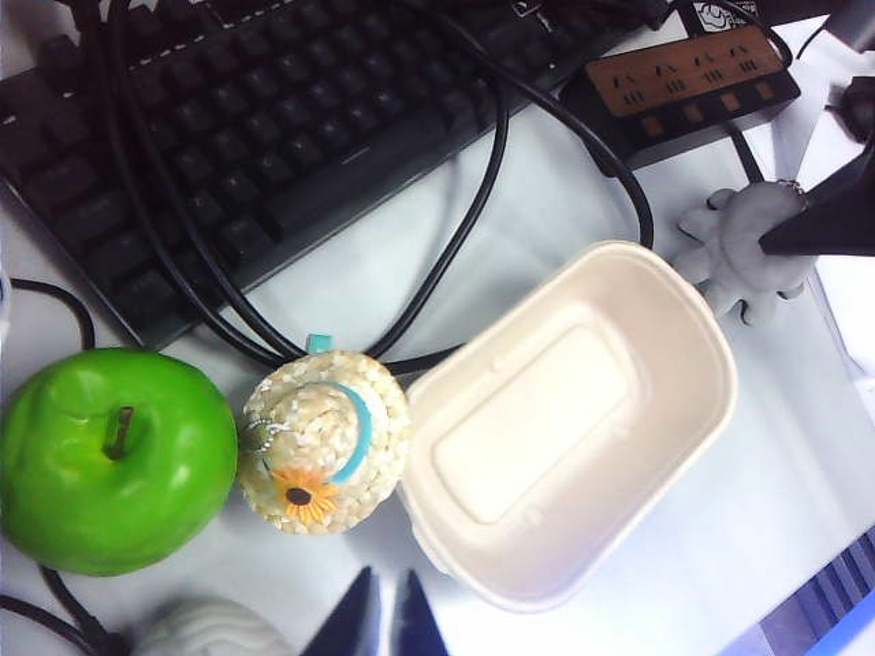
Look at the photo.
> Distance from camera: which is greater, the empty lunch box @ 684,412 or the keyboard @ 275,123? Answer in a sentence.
Seen from the camera, of the empty lunch box @ 684,412 and the keyboard @ 275,123 the further one is the empty lunch box.
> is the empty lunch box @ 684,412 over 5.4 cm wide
yes
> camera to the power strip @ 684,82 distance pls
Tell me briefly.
The power strip @ 684,82 is at a depth of 44 cm.
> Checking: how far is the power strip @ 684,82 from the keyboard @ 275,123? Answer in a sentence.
The power strip @ 684,82 and the keyboard @ 275,123 sit about 29 cm from each other.
